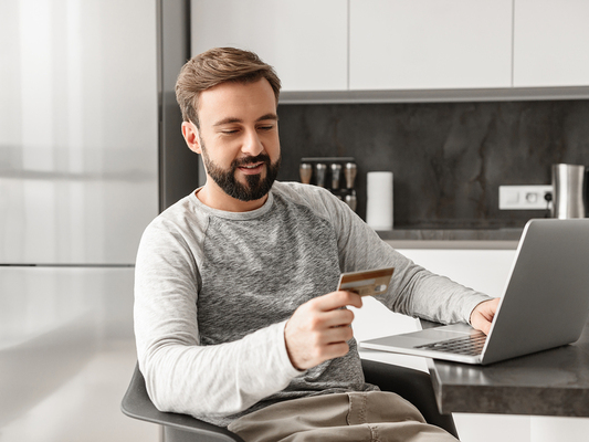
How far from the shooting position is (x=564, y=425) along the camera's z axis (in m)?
1.23

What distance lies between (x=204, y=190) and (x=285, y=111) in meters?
1.83

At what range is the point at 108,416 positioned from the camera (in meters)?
2.40

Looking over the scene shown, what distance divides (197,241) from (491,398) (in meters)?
0.65

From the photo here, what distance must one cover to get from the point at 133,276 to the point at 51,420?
649mm

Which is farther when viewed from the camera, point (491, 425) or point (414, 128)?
point (414, 128)

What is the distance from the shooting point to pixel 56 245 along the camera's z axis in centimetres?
240

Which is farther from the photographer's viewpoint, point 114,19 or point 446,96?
point 446,96

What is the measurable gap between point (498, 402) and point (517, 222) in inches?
95.6

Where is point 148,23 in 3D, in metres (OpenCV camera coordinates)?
(-0.55, -0.75, 2.36)

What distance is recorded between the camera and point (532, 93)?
9.10ft

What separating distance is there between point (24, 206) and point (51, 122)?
340 mm

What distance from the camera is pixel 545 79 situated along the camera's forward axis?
256cm

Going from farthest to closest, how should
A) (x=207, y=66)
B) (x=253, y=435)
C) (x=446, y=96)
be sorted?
(x=446, y=96), (x=207, y=66), (x=253, y=435)

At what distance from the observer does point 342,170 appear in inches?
119

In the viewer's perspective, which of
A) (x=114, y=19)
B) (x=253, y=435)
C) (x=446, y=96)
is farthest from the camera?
(x=446, y=96)

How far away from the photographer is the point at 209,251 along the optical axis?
3.92 feet

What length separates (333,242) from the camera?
1346mm

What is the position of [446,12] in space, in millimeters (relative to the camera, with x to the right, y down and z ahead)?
(632, -863, 2571)

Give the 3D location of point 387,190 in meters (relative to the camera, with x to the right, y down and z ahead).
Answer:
(0.43, -0.14, 2.87)

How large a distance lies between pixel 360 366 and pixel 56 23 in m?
1.86

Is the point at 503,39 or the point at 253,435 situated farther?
the point at 503,39

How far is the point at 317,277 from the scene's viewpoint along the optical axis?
127 centimetres
